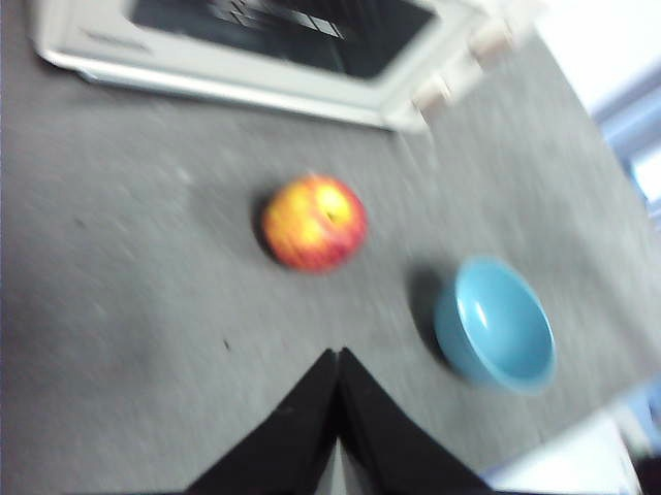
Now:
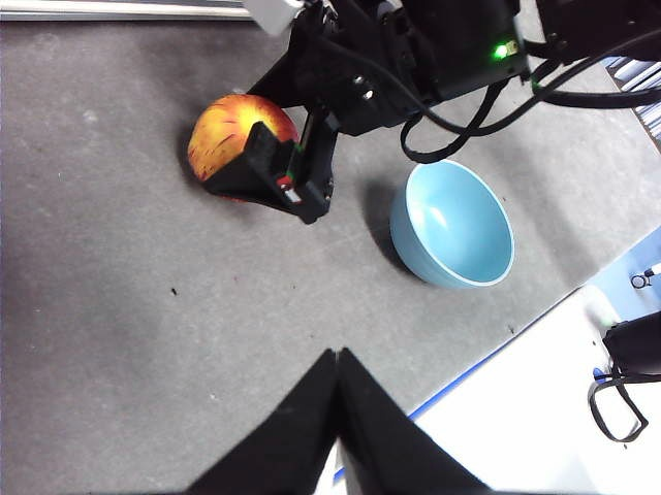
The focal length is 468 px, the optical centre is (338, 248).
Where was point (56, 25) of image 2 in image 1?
[170, 96]
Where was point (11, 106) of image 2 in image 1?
[121, 158]
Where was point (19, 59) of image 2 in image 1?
[134, 119]
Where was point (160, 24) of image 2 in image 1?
[255, 107]
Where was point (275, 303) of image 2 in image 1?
hidden
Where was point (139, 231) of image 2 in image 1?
[207, 284]
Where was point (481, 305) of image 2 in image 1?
[515, 412]
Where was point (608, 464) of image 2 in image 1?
out of view
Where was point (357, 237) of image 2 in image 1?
[401, 322]
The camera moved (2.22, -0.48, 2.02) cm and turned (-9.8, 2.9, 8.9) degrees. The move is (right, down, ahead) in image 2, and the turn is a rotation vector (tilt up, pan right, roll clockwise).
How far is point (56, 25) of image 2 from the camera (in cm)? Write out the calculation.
In image 1: (170, 96)
Lens distortion: small
Corrected for the turn = (170, 96) rotated by (9.8, -2.9, -8.9) degrees = (99, 31)
Disparity in x = 99 − 56 = 43 px
Pixels from centre = 99 − 338 = -239 px
Depth = (focal length × move right − pixels from centre × move ahead) ÷ disparity = (468 × 2.22 − (-239) × 2.02) ÷ 43 = (1038.96 − (-482.78)) ÷ 43 = 1521.74 ÷ 43 = 35.4 cm
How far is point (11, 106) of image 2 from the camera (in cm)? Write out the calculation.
In image 1: (121, 158)
Lens distortion: small
Corrected for the turn = (121, 158) rotated by (9.8, -2.9, -8.9) degrees = (63, 108)
Disparity in x = 63 − 11 = 52 px
Pixels from centre = 63 − 338 = -275 px
Depth = (focal length × move right − pixels from centre × move ahead) ÷ disparity = (468 × 2.22 − (-275) × 2.02) ÷ 52 = (1038.96 − (-555.5)) ÷ 52 = 1594.46 ÷ 52 = 30.7 cm
